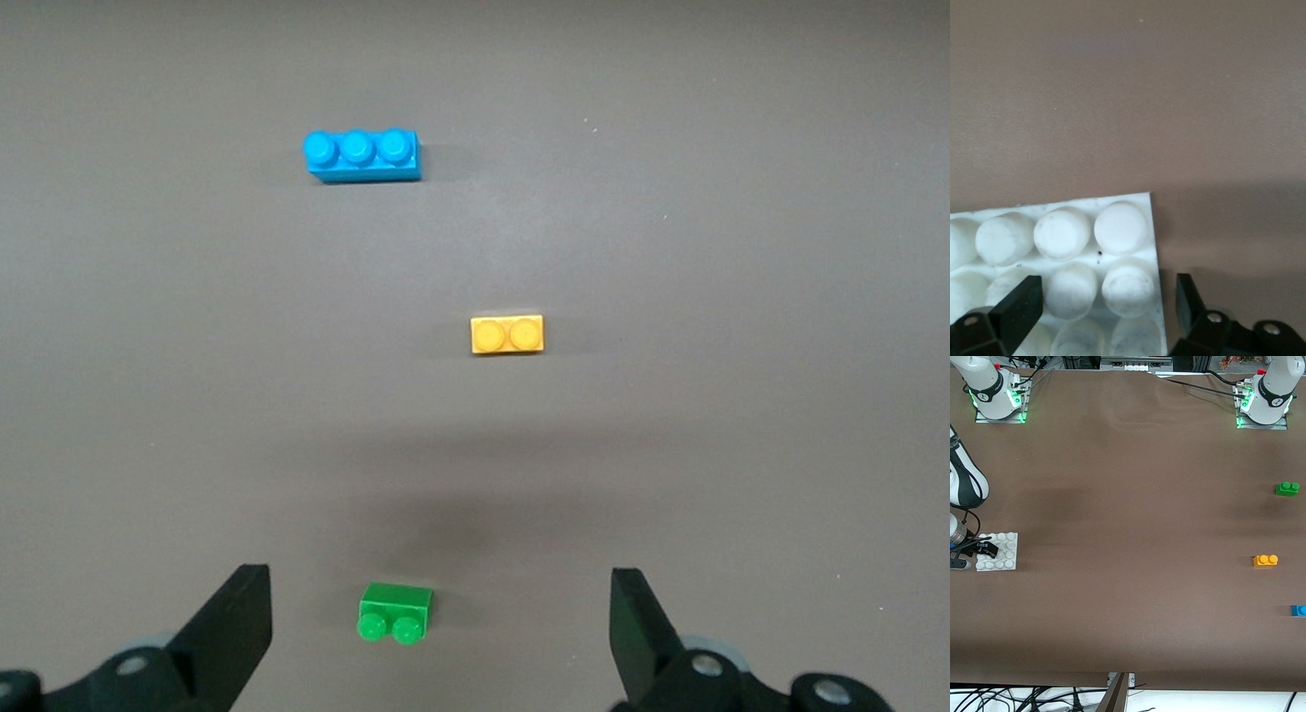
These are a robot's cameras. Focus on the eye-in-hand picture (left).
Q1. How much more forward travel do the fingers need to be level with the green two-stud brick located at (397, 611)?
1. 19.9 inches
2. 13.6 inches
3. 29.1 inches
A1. 2

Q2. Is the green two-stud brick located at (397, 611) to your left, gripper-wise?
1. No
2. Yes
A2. 2

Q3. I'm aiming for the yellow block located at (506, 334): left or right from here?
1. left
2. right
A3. 2

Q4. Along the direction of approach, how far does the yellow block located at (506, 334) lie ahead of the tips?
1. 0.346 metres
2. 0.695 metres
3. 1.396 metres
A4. 1

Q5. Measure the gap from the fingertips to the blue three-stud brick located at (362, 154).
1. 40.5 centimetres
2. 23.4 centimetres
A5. 1

